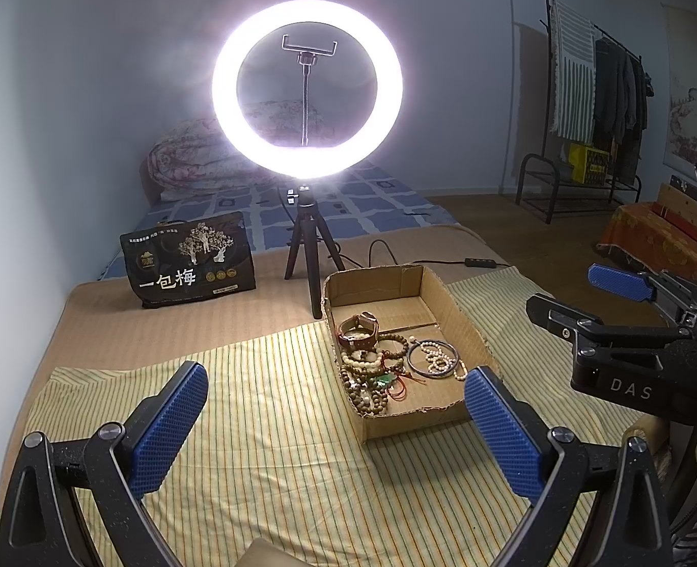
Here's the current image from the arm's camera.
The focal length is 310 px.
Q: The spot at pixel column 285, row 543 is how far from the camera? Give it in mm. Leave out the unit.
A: 212
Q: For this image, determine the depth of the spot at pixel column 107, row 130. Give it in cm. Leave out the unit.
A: 65.8
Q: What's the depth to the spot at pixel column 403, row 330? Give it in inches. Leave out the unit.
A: 17.6
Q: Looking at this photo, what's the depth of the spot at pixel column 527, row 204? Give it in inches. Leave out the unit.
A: 73.8
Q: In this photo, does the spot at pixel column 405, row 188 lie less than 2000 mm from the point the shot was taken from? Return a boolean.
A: true
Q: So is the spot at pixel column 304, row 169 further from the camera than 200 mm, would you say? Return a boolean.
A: true
